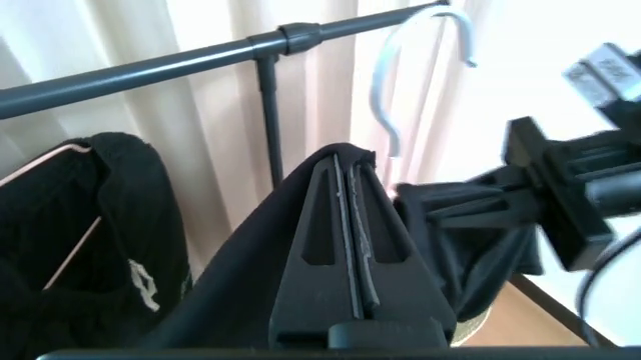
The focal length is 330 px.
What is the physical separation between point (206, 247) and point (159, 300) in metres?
0.310

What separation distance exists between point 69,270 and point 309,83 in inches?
21.32

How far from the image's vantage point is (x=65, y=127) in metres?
0.472

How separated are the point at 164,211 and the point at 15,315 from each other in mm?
248

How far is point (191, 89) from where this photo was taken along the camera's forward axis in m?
0.555

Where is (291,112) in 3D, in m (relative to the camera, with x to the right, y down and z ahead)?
(-0.060, -0.155, 0.745)

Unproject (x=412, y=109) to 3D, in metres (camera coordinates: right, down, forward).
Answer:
(0.304, -0.229, 1.052)

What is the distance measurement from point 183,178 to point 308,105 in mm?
319

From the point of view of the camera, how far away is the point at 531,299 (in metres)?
1.358

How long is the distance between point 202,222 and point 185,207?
7.5 cm

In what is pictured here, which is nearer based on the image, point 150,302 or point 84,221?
point 84,221

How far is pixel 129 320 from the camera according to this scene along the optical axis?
0.474 metres

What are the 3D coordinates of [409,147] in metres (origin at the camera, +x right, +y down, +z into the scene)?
(0.335, -0.120, 1.199)

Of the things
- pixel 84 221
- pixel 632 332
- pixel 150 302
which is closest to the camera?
pixel 84 221

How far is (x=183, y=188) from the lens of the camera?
681 mm

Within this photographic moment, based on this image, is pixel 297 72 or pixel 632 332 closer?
pixel 297 72

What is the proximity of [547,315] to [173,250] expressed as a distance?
1463 mm

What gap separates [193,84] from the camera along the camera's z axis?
21.69 inches

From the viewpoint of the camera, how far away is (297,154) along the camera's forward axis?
0.832 meters

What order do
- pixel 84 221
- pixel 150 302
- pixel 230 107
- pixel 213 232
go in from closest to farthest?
pixel 84 221, pixel 150 302, pixel 230 107, pixel 213 232

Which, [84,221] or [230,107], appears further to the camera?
[230,107]

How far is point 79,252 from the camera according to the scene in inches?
15.74

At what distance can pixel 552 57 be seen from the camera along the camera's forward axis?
89.9 centimetres
